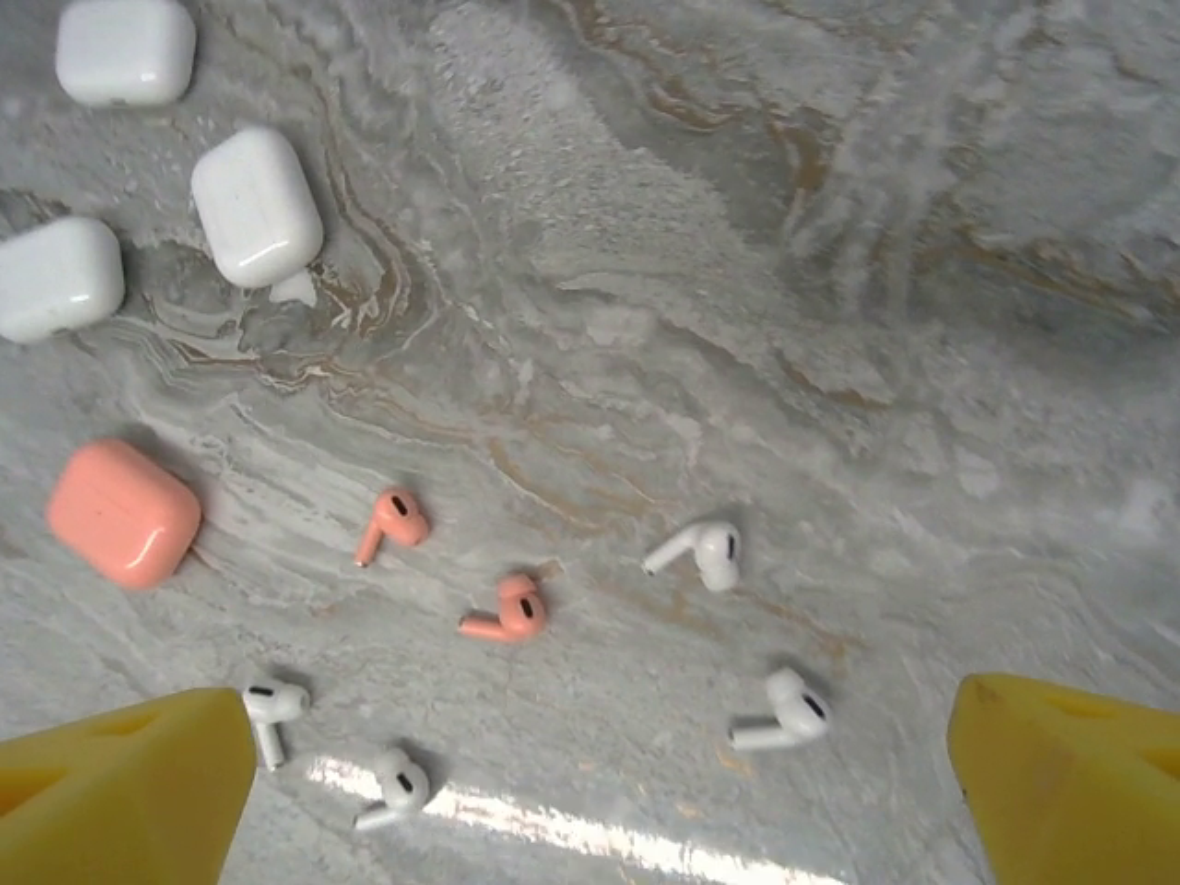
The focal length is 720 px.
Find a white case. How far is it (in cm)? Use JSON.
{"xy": [255, 207], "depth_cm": 26.7}
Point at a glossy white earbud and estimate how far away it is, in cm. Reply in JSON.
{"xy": [402, 782], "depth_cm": 24.3}
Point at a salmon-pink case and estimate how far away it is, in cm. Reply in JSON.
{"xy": [129, 517], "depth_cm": 26.5}
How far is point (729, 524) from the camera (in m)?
0.229
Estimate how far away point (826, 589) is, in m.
0.229
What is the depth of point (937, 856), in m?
0.214
